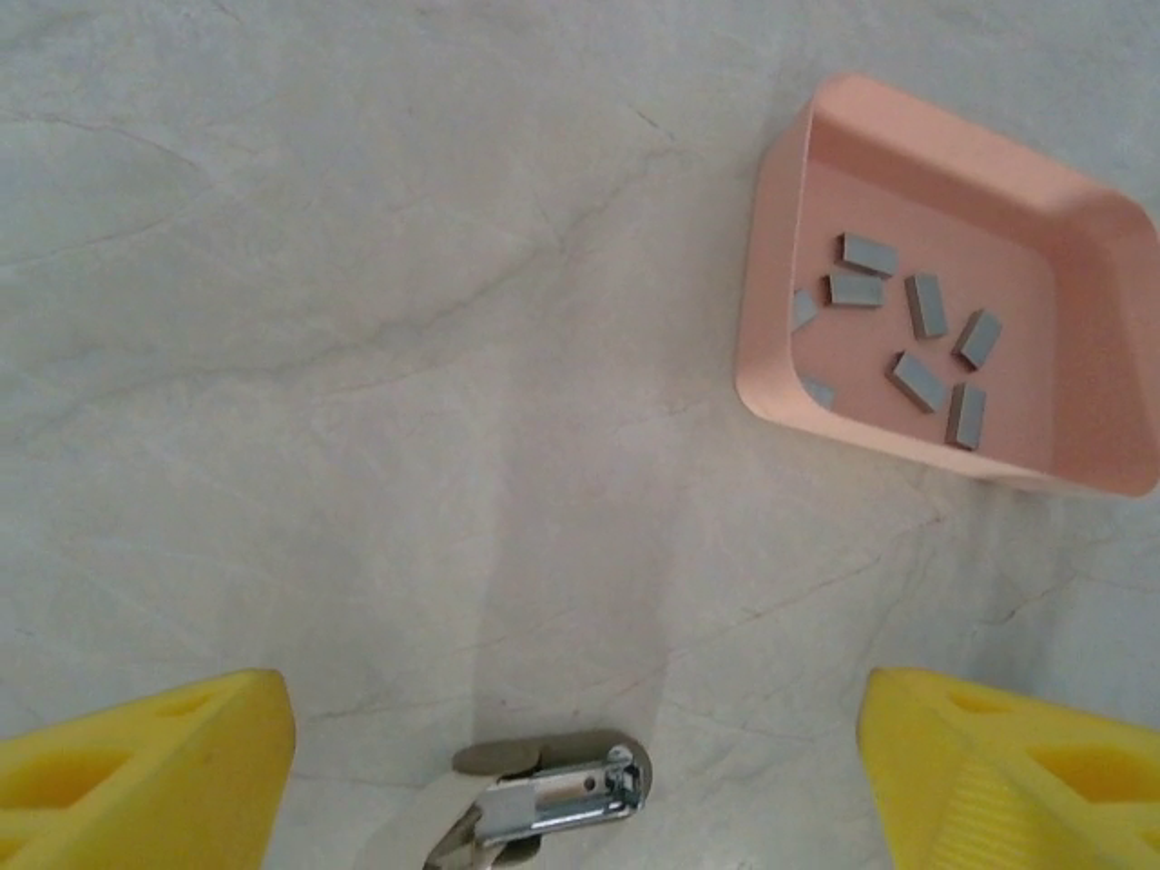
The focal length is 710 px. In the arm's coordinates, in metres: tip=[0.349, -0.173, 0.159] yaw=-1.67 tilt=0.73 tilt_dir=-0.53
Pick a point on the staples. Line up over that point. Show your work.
Staples: pixel (921, 383)
Spot straight below the gripper: (415, 635)
Offset right in the picture ≈ 0.202 m
Offset up in the picture ≈ 0.095 m
Picture right, in the arm's axes = (cos(yaw), sin(yaw)) = (cos(-1.67), sin(-1.67)) = (-0.099, -0.995)
Picture up, in the arm's axes = (-sin(yaw), cos(yaw)) = (0.995, -0.099)
Move = offset right * picture right + offset up * picture up = 0.202 * (-0.099, -0.995) + 0.095 * (0.995, -0.099) = (0.075, -0.210) m
Goal = tip + move = (0.349, -0.173) + (0.075, -0.210) = (0.424, -0.383) m
Distance to move = sqrt(0.075^2 + (-0.210)^2) = 0.223 m
Lined up before the move (within 0.02 m)? 0.223 >= 0.02, so no
